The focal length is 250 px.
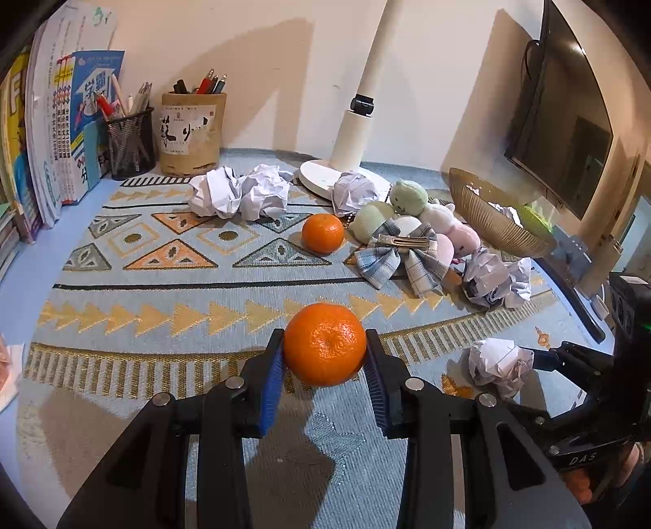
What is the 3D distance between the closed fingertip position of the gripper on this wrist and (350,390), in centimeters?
4.4

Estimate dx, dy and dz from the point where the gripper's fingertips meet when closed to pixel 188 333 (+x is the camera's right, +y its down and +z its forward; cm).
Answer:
(-8.7, 0.5, 1.2)

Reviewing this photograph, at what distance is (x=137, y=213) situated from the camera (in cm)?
21.7

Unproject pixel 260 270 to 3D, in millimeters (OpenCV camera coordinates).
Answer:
(-51, -1, 200)

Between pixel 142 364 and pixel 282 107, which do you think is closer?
pixel 142 364

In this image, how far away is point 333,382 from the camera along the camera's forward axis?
0.10 m

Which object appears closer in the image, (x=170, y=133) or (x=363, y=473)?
(x=363, y=473)

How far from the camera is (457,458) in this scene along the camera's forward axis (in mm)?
87

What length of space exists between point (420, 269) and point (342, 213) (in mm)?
120

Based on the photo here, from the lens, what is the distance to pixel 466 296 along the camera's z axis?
0.23m

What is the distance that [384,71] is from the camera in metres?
0.33

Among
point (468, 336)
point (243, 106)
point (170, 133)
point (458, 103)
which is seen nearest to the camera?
point (468, 336)

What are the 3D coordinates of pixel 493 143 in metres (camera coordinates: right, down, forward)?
(0.449, -0.339, 0.481)

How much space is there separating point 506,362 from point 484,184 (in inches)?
19.06

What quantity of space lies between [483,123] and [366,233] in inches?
19.94

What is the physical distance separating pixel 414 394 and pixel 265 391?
4.7 cm

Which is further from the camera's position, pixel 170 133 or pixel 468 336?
pixel 170 133

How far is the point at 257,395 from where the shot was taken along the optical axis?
0.227 feet

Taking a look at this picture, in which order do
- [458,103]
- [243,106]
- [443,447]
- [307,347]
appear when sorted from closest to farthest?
1. [443,447]
2. [307,347]
3. [243,106]
4. [458,103]

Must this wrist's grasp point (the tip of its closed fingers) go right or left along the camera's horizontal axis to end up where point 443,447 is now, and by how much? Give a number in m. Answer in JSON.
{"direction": "right", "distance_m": 0.030}

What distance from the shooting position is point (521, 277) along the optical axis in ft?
0.73

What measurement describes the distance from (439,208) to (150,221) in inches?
11.83

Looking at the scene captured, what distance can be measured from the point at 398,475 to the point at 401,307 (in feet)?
0.45

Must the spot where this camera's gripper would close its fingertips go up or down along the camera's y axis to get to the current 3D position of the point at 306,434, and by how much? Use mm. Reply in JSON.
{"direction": "down", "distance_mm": 54}

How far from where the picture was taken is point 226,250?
20.8cm

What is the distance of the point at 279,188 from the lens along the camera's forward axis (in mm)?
244

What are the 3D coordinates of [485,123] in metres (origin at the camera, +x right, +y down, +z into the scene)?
(0.397, -0.363, 0.436)
